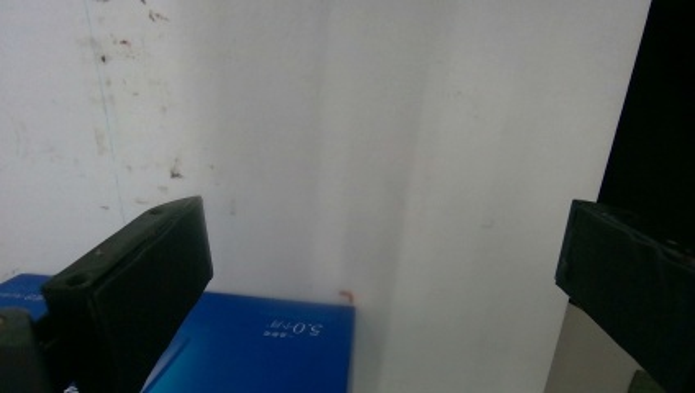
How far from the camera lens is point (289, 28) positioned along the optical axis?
7.56 inches

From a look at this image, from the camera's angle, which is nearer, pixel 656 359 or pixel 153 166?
pixel 656 359

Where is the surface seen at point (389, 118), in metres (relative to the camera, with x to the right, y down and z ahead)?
(0.024, -0.045, 0.203)

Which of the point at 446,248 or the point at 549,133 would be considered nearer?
the point at 549,133

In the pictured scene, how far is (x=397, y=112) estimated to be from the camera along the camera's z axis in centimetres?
20.2

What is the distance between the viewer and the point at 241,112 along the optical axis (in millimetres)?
207

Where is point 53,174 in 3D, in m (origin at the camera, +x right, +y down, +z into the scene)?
(-0.191, -0.015, 0.229)

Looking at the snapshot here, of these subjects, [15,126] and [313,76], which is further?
[15,126]

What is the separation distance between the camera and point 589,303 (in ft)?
0.26

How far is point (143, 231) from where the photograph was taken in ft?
0.24

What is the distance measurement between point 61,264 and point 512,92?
0.32m

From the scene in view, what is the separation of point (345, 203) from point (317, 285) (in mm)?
62

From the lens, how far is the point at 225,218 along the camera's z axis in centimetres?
22.9

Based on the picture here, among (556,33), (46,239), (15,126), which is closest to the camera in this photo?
(556,33)

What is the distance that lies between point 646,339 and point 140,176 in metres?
0.25

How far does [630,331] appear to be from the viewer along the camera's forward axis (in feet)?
0.23

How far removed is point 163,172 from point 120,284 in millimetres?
182

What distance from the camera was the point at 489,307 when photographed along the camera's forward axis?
0.773 feet

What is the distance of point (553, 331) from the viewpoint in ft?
0.78

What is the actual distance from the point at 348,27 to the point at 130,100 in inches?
5.34

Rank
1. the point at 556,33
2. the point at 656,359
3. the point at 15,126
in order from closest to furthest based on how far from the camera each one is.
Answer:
the point at 656,359 → the point at 556,33 → the point at 15,126

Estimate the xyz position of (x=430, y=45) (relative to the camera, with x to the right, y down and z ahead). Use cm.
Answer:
(4.4, -8.1, 19.0)

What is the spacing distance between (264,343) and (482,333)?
146 mm
